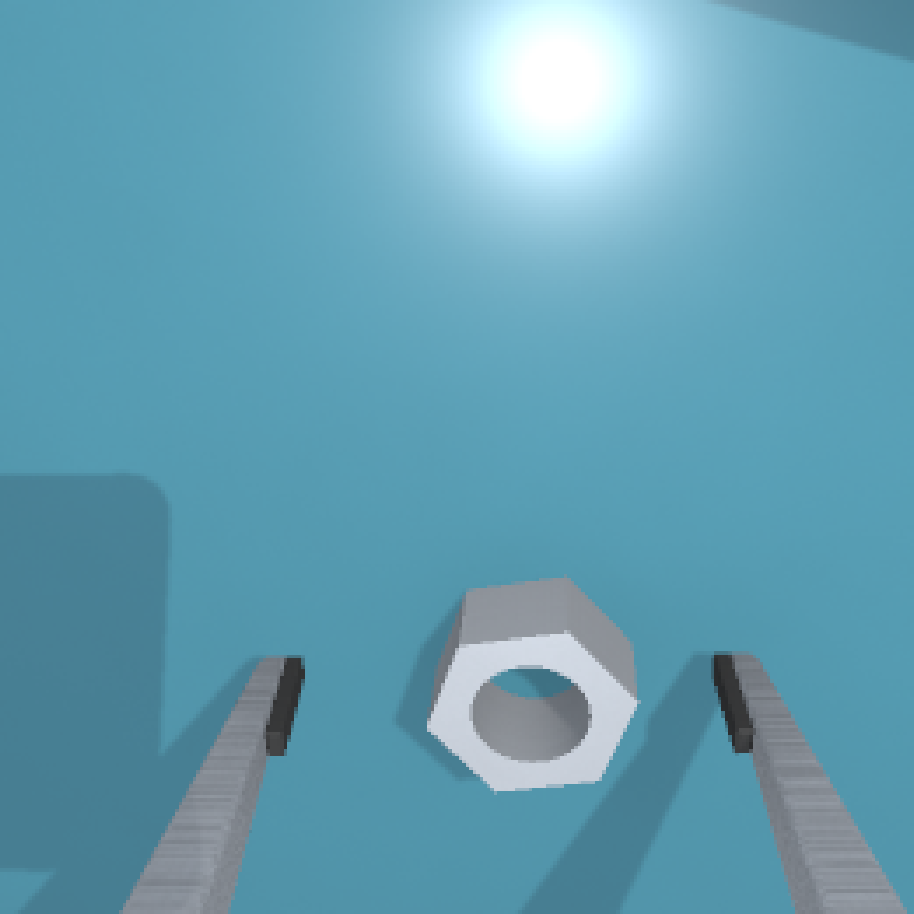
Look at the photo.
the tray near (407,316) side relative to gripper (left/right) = Left
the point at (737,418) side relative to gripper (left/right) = Right
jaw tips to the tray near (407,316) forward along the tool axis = 0.8cm
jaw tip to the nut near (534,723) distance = 1.1cm
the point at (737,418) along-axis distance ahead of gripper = 0.5cm
